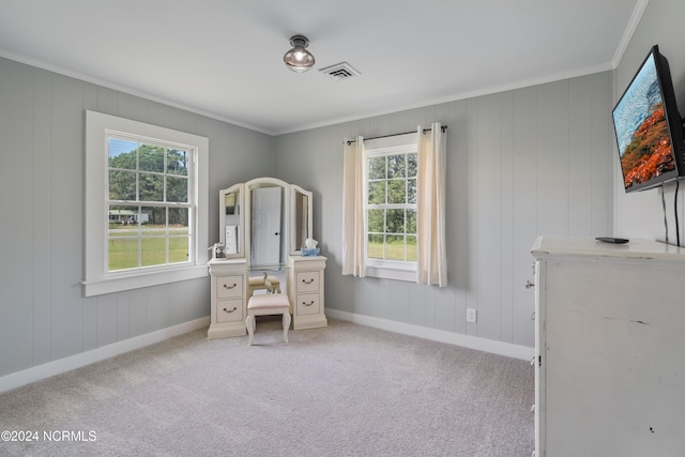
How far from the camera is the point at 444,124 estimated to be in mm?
3211

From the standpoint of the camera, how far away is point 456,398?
7.33ft

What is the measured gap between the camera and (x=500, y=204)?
296 centimetres

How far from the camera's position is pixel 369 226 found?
382 centimetres

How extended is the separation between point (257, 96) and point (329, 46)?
1226mm

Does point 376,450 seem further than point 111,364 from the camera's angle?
No

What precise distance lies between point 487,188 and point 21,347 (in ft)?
13.2

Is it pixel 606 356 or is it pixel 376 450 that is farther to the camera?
pixel 376 450

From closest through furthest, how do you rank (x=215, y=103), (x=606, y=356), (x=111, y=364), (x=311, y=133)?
(x=606, y=356)
(x=111, y=364)
(x=215, y=103)
(x=311, y=133)

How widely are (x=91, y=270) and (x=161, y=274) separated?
613 mm

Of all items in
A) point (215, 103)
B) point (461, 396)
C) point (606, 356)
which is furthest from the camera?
point (215, 103)

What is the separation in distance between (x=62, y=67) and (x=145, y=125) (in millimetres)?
708

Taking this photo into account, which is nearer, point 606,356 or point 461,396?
point 606,356

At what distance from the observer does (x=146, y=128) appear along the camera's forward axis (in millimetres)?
3141

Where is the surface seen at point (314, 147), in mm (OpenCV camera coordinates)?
(-370, -1062, 4172)

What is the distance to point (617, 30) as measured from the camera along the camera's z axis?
2029 millimetres

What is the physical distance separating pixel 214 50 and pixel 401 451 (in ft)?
9.33

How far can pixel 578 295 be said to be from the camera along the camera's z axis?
3.56 ft

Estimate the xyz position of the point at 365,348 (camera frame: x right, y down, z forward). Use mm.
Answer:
(224, 1167, 3111)

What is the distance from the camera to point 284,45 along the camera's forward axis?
224 cm

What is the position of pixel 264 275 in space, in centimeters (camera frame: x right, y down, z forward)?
(-95, 58, 393)

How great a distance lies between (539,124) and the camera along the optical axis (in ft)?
9.07

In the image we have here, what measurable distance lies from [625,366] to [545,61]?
2.33m
